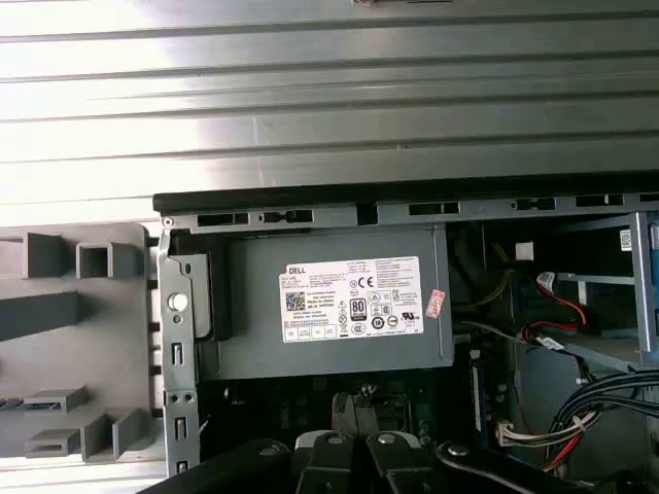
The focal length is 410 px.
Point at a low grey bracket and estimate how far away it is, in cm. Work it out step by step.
Location: (31, 314)
Edge pixels: (36, 294), (41, 332)
Apparent span = √((41 − 36)² + (332 − 294)²) = 38 px
True span ≈ 3.1 cm
Distance from the camera = focal length × true span / apparent span = 410 × 3.1 / 38 = 33.4 cm
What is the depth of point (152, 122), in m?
0.38
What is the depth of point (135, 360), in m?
0.37
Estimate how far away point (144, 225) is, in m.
0.38
